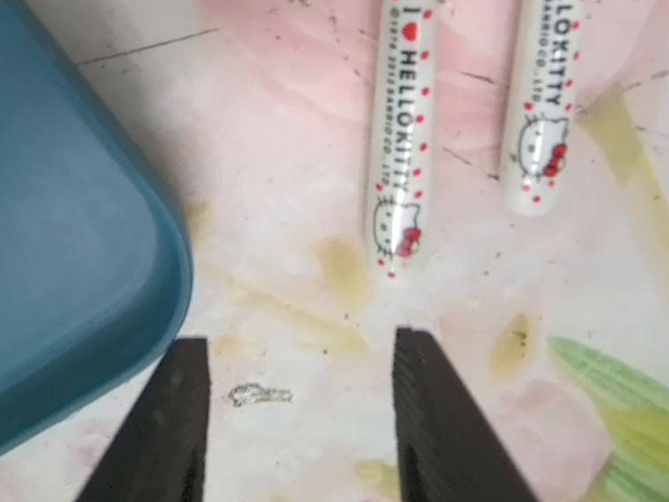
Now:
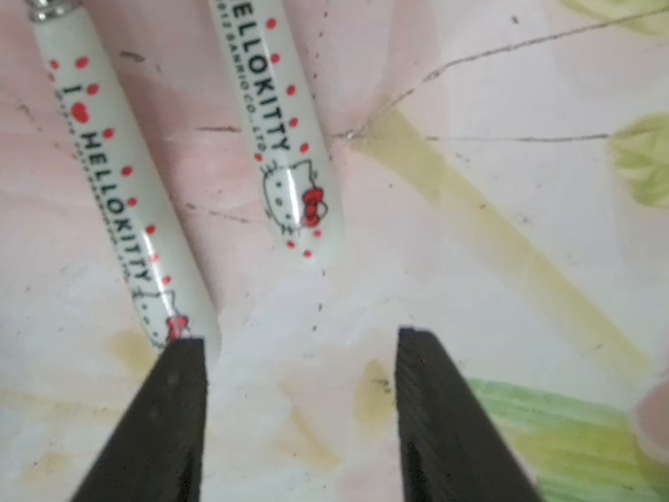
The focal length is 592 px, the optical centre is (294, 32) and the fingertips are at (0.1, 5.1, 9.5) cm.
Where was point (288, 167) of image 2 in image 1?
[551, 120]
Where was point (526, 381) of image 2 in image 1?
[634, 361]
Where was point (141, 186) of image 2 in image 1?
[429, 108]
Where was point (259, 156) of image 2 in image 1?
[529, 105]
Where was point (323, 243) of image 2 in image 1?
[551, 193]
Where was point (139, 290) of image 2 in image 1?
[391, 198]
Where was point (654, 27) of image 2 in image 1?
out of view
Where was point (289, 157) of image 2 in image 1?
[555, 112]
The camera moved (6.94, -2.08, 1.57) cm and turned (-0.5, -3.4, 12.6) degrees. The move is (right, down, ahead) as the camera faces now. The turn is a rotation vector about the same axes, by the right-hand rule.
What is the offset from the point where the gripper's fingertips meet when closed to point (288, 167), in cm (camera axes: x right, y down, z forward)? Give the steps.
In image 1: (551, 120)
Lens distortion: small
Corrected for the turn = (551, 120) rotated by (0.5, 3.4, -12.6) degrees = (606, 54)
Parallax in x = 606 − 288 = 318 px
Pixels from centre = 606 − 294 = 312 px
Depth = (focal length × move right − pixels from centre × move ahead) / parallax = (592 × 6.94 − 312 × 1.57) / 318 = (4108.48 − 489.84) / 318 = 3618.64 / 318 = 11.4 cm
Right of the camera ≈ -0.1 cm
Down from the camera ≈ 2.4 cm
Offset = (right, down, depth) − fingertips = (-0.1, 2.4, 11.4) − (0.1, 5.1, 9.5) = (-0.2, -2.7, 1.9) cm
Is that point where the fingertips would close? no
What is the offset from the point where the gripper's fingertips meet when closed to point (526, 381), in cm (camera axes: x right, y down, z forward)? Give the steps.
In image 1: (634, 361)
Lens distortion: small
Corrected for the turn = (634, 361) rotated by (0.5, 3.4, -12.6) degrees = (747, 279)
Parallax in x = 747 − 526 = 221 px
Pixels from centre = 747 − 294 = 453 px
Depth = (focal length × move right − pixels from centre × move ahead) / parallax = (592 × 6.94 − 453 × 1.57) / 221 = (4108.48 − 711.21) / 221 = 3397.27 / 221 = 15.4 cm
Right of the camera ≈ 6.0 cm
Down from the camera ≈ 8.5 cm
Offset = (right, down, depth) − fingertips = (6.0, 8.5, 15.4) − (0.1, 5.1, 9.5) = (5.9, 3.4, 5.9) cm
Is that point where the fingertips would close? no
